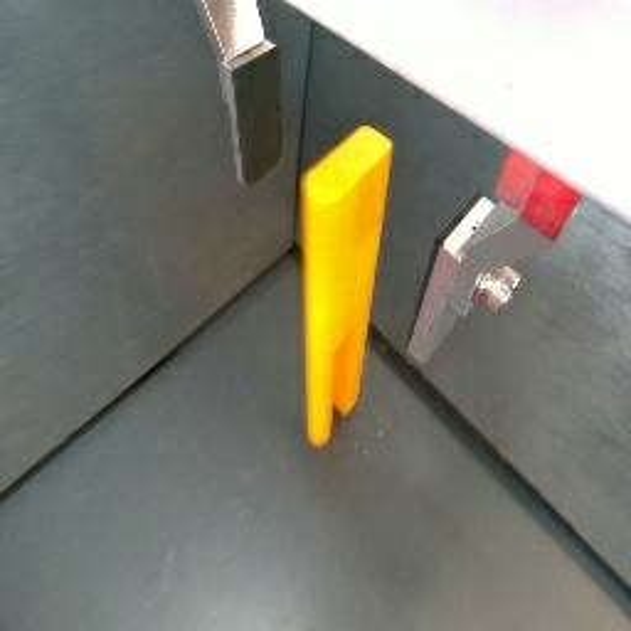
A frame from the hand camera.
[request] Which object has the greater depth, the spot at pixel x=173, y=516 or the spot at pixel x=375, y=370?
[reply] The spot at pixel x=375, y=370.
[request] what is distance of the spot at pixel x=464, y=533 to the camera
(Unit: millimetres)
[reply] 224mm.
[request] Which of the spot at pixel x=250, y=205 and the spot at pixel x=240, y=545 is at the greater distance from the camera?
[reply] The spot at pixel x=250, y=205.
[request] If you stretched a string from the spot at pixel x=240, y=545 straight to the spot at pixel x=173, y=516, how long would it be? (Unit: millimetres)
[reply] 43mm.
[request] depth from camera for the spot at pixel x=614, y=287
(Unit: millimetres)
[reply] 208mm.
